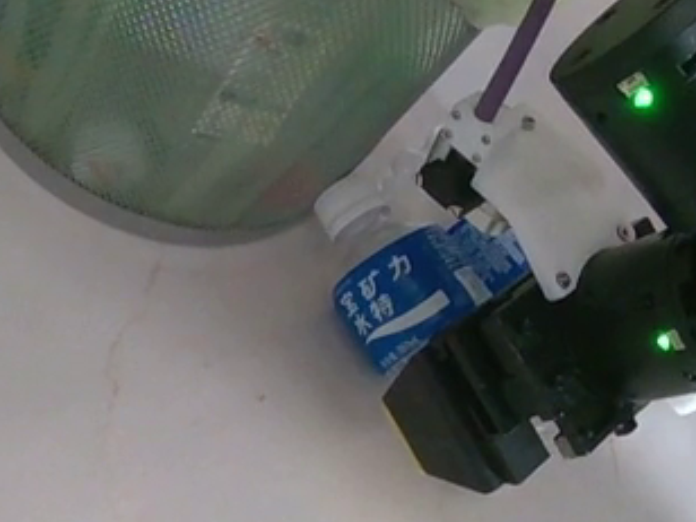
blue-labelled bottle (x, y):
(407, 290)
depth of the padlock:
Not in the image
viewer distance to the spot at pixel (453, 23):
33 centimeters
